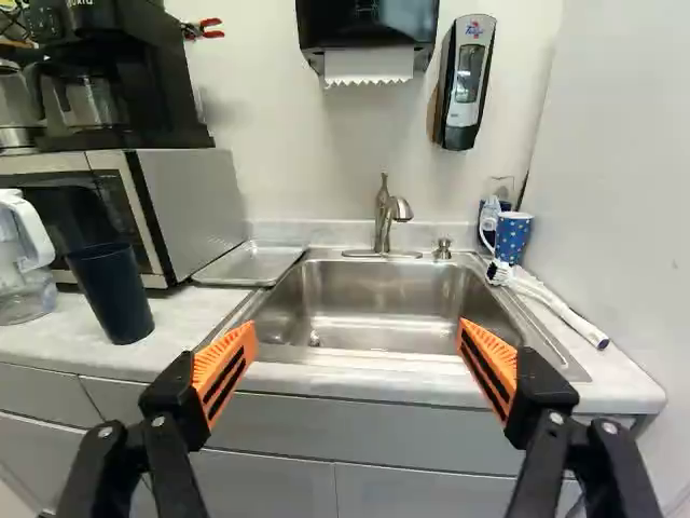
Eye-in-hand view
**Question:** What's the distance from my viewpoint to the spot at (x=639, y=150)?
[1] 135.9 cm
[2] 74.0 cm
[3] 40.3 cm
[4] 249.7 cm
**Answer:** 3

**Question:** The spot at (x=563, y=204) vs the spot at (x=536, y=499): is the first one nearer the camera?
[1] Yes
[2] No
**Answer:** 2

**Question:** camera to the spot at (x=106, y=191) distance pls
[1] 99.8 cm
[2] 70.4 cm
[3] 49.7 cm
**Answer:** 3

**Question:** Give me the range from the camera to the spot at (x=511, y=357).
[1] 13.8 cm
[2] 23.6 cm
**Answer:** 1

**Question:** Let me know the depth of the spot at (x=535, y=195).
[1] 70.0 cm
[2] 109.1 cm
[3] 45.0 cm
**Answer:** 1

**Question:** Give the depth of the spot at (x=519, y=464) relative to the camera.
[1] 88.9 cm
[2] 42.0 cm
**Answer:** 2

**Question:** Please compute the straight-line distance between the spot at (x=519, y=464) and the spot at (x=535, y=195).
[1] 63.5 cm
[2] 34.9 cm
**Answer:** 1

